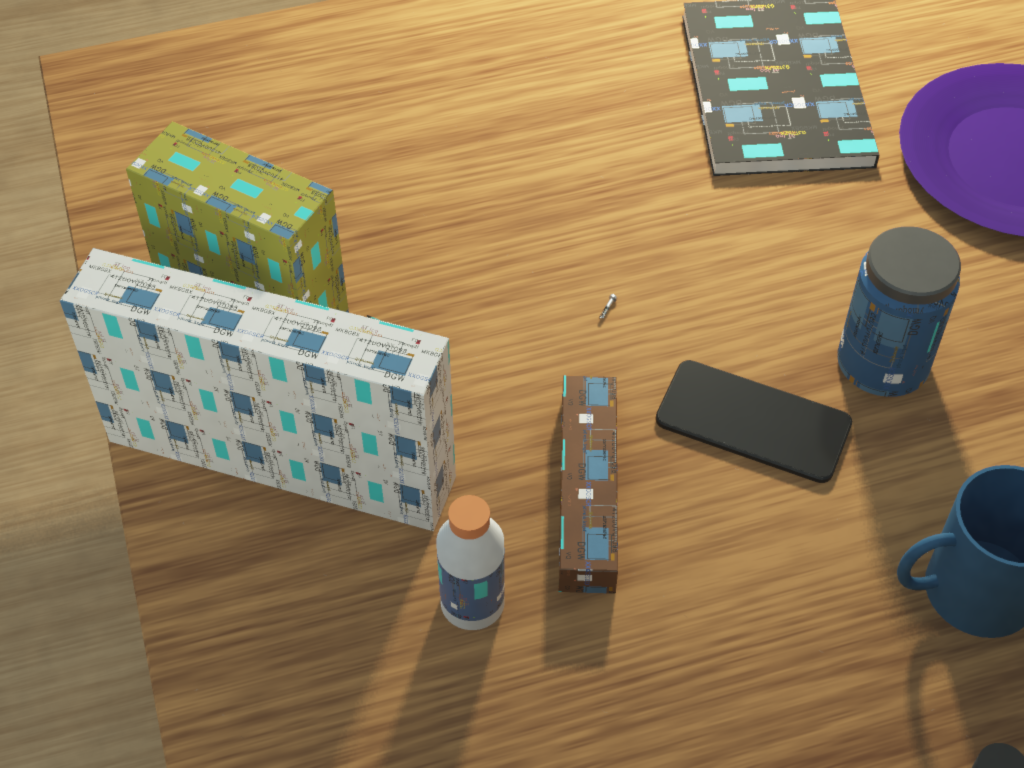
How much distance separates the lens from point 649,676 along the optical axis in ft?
3.995

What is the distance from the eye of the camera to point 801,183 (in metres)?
1.528

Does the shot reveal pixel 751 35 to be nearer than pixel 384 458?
No

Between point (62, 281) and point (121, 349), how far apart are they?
1078mm

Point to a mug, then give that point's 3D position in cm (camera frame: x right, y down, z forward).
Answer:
[967,569], at (34.0, 13.8, 118.4)

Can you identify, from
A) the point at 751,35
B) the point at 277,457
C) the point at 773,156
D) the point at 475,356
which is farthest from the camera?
the point at 751,35

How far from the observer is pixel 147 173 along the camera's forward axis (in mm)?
1249

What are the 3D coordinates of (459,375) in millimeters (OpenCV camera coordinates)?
(-46, -7, 1390)

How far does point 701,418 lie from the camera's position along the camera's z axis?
135.3cm

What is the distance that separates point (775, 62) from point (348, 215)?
1.520ft

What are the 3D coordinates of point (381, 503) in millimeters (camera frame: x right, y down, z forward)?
(-106, 97, 1285)

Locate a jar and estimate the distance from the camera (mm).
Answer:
(899, 311), 1280 mm

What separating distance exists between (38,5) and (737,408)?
169.5 cm

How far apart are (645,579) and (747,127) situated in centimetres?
50.8

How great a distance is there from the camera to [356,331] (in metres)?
1.179

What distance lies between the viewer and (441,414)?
121.5 cm

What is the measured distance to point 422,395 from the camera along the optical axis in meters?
1.144

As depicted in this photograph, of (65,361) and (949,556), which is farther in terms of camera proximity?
(65,361)

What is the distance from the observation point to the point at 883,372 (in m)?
1.344
